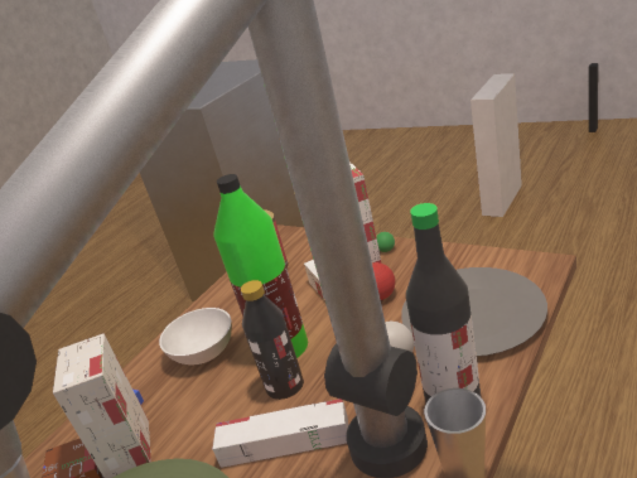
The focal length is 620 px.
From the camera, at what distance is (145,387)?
101.8 cm

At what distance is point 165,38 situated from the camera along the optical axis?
1.382 feet

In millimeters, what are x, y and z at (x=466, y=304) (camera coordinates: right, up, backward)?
(176, -78, -736)

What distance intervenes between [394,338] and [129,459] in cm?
40.3

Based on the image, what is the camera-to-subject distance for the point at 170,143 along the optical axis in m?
2.314

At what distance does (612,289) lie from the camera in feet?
7.373

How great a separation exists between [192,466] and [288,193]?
6.050 ft

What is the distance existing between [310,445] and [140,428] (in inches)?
9.81

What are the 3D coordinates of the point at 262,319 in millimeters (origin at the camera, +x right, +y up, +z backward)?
(-76, -111, -858)

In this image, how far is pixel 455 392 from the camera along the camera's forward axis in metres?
0.714

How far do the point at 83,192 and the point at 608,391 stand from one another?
185.7 centimetres

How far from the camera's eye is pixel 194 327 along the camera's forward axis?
3.599 ft

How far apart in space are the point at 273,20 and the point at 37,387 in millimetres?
2425

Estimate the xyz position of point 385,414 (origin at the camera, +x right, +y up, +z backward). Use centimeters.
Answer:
(7.9, -20.8, -73.1)

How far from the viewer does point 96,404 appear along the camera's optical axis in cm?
80.1

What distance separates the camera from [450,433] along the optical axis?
2.167 feet

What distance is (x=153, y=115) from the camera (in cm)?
41.1
